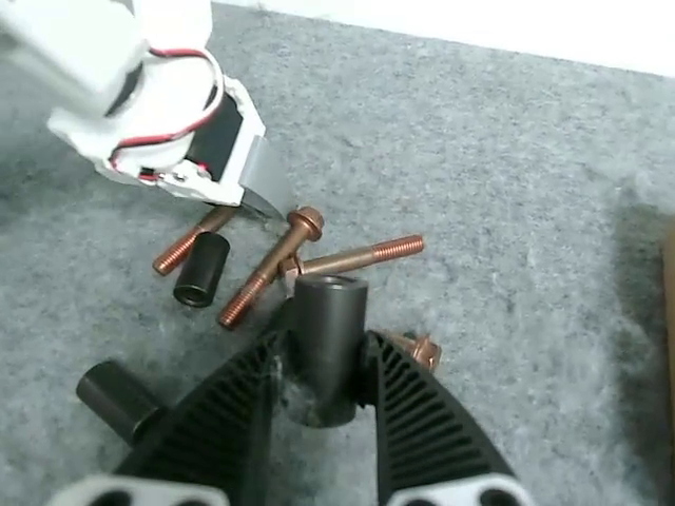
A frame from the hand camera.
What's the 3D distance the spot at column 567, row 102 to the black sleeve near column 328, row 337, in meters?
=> Close to 0.320 meters.
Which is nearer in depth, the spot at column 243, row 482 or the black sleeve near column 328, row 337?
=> I'd say the spot at column 243, row 482.
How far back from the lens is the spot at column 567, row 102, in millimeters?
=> The spot at column 567, row 102 sits about 356 millimeters away.
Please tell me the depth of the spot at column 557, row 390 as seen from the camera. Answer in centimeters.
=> Close to 20.1 centimeters.
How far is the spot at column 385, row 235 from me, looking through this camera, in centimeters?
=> 25.7 centimeters or so.
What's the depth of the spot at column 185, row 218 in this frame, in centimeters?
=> The spot at column 185, row 218 sits about 26.0 centimeters away.
